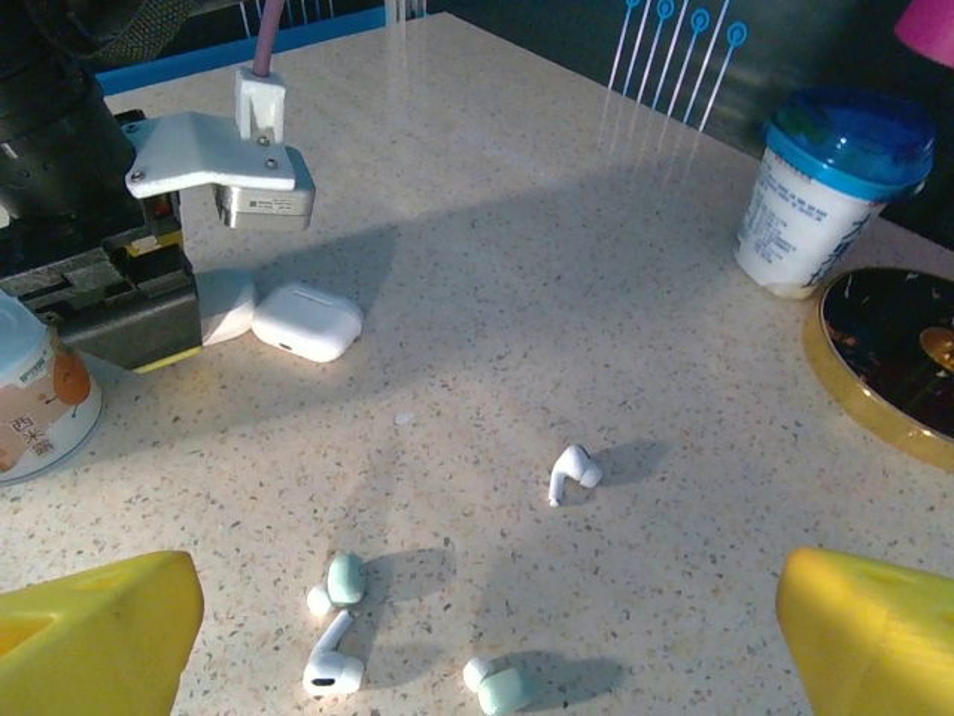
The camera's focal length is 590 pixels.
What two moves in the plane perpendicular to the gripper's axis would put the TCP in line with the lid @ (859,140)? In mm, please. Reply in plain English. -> It's 211 mm right and 41 mm up.
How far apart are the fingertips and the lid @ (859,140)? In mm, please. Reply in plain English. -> Close to 352 mm.
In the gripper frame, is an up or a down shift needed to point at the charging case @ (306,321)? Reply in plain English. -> Shift down.
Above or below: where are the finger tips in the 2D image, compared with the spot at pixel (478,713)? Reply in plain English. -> The finger tips appear above the spot at pixel (478,713) in the 2D image.
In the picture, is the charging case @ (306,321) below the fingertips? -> No.
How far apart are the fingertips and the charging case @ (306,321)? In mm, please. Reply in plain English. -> Close to 260 mm.
